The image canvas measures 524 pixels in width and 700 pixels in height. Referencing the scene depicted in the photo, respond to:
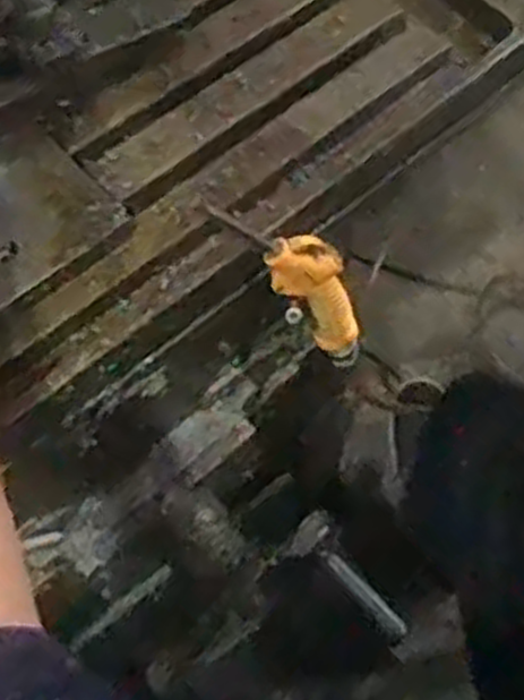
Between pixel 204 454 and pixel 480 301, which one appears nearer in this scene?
pixel 204 454

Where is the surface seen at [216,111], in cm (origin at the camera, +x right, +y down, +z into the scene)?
(-3.1, -16.0, 59.5)

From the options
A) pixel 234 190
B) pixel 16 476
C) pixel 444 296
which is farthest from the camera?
pixel 444 296

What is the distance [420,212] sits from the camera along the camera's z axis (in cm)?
149.0

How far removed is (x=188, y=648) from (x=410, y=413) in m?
0.553

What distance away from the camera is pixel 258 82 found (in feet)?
1.978

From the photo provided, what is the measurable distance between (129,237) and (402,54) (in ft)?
0.738

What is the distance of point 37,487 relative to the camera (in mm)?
643

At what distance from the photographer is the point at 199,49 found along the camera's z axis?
0.607 meters

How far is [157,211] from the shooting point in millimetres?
563

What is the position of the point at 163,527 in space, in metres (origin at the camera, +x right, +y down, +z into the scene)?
(-0.069, 0.123, 0.674)

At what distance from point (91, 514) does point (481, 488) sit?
0.631 m

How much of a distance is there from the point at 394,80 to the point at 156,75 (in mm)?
162

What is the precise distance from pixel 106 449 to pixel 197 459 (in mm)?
65

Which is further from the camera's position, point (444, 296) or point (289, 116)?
point (444, 296)

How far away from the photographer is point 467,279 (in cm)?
148.0

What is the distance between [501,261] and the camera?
4.944ft

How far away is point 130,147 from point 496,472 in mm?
741

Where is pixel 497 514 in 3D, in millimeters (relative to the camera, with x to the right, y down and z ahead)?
(289, 198, 1143)

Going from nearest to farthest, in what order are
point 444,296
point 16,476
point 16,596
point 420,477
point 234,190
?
point 16,596, point 234,190, point 16,476, point 420,477, point 444,296

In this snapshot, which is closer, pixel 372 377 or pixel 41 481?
pixel 41 481

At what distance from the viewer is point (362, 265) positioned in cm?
146.0

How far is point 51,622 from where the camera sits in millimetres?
637
